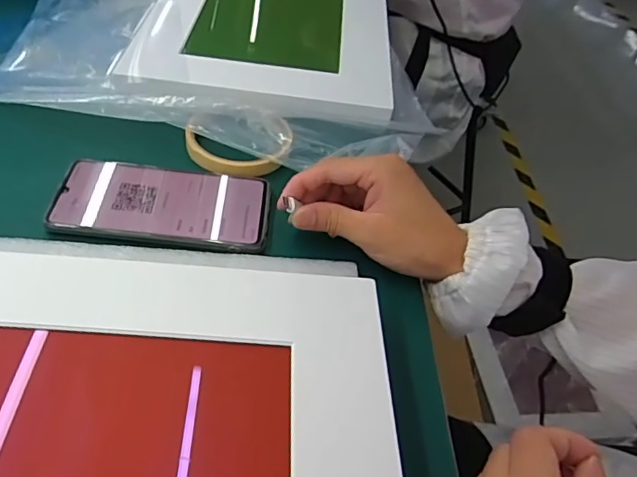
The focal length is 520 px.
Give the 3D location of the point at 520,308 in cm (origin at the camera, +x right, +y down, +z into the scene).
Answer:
(12.7, 4.5, 34.6)

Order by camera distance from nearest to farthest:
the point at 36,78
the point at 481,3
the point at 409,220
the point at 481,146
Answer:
the point at 409,220 < the point at 36,78 < the point at 481,3 < the point at 481,146

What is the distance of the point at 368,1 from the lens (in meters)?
0.654

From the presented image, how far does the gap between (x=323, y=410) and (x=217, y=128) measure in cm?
24.2

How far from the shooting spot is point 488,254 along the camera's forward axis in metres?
0.325

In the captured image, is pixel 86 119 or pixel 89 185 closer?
pixel 89 185

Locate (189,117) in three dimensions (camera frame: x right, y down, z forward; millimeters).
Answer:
(-102, -95, 406)

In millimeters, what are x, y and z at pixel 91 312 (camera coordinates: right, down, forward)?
(-120, 39, 266)

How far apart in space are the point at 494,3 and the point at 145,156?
75.7 cm

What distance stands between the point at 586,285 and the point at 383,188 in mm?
144

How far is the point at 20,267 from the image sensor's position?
0.280 m

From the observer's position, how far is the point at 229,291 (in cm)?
28.9

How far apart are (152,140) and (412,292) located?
225 mm

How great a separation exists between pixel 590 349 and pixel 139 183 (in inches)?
12.46

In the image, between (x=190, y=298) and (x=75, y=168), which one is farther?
(x=75, y=168)

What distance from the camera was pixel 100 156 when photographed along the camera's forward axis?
0.398 m

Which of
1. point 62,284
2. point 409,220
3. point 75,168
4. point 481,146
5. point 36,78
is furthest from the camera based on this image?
point 481,146

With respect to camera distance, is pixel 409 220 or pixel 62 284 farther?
pixel 409 220

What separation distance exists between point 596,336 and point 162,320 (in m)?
0.264

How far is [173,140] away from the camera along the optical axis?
395mm

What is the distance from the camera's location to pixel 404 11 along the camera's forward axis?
901 mm

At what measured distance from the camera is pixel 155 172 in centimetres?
37.6

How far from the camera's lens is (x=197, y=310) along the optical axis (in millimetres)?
278
